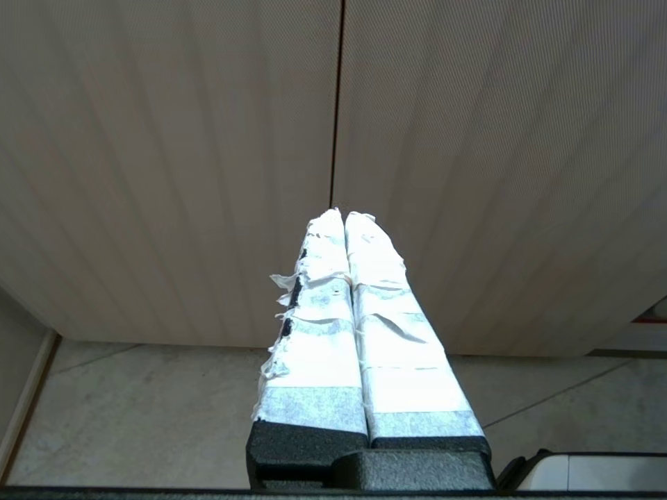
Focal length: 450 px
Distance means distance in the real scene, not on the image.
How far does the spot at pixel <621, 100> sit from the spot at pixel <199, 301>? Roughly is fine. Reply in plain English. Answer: The estimated distance from the spot at pixel <621, 100> to the spot at pixel <199, 301> is 49 centimetres.
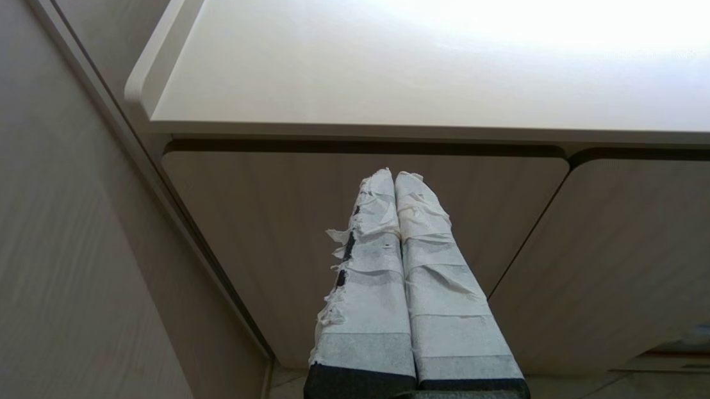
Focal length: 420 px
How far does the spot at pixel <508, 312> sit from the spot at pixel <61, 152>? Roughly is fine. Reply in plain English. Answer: The estimated distance from the spot at pixel <508, 312> to the spot at pixel <61, 152> is 68 centimetres.
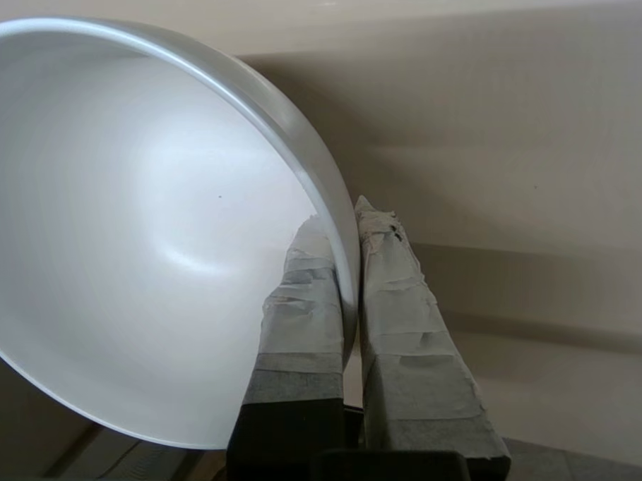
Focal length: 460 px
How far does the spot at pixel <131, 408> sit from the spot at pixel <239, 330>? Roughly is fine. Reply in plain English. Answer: The estimated distance from the spot at pixel <131, 408> to the spot at pixel <239, 330> is 7 centimetres.
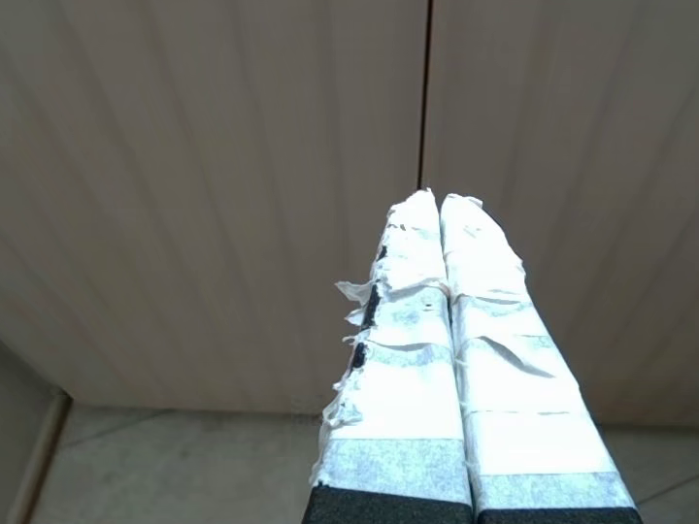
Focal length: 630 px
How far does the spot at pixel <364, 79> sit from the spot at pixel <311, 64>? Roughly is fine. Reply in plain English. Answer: The estimated distance from the spot at pixel <364, 79> to the spot at pixel <311, 64> is 3 centimetres.
